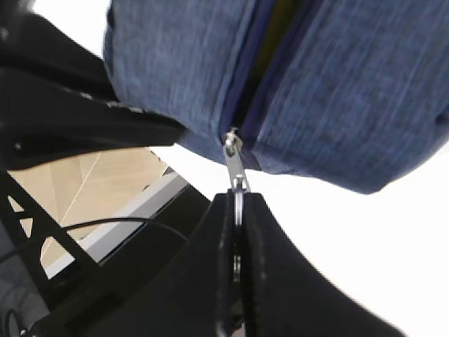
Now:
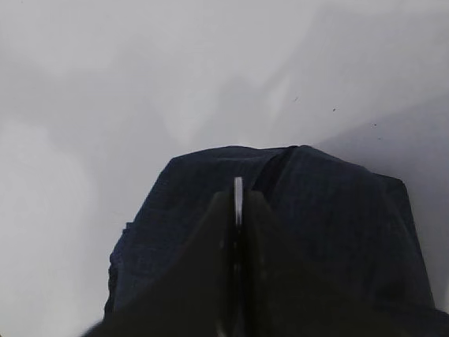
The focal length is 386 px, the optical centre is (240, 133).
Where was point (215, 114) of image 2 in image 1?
out of view
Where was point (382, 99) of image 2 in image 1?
out of view
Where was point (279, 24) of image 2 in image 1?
out of view
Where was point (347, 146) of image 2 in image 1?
out of view
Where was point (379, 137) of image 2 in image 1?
out of view
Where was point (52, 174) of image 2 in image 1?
out of view
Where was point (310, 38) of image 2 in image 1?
out of view
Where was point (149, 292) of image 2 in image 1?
on the gripper
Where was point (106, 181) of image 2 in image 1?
out of view
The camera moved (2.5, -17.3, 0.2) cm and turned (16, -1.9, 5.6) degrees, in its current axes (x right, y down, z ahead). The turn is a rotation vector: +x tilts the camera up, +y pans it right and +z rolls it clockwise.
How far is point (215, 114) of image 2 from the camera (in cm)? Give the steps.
Match in image 1: out of view, so can't triangulate
Depth by eye ≈ 39.3 cm
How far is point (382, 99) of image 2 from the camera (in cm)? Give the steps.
Match in image 1: out of view, so can't triangulate
Depth by eye ≈ 33.2 cm
